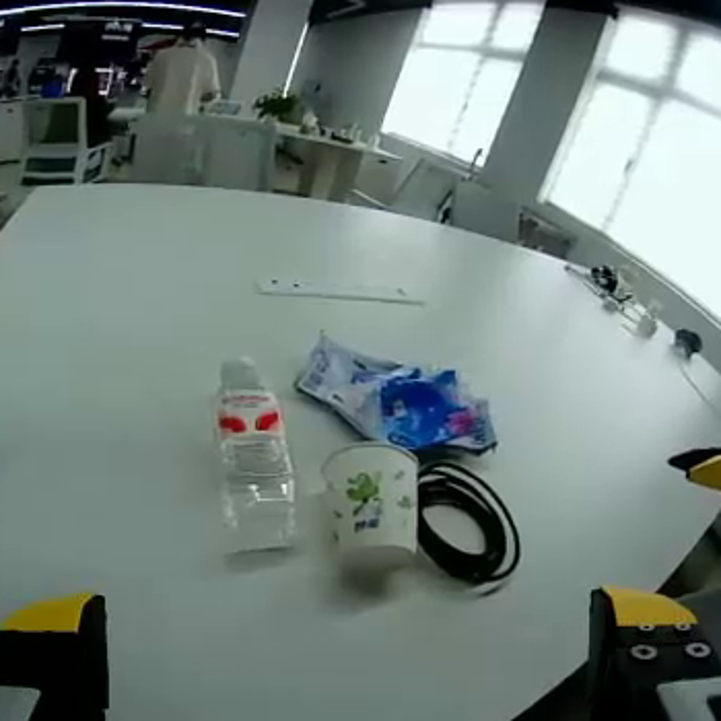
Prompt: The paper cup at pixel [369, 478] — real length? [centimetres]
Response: 9 centimetres

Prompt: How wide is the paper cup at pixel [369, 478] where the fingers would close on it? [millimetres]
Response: 62 millimetres

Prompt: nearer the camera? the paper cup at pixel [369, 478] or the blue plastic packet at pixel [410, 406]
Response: The paper cup

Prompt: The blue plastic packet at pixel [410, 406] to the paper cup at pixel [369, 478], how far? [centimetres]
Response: 15 centimetres

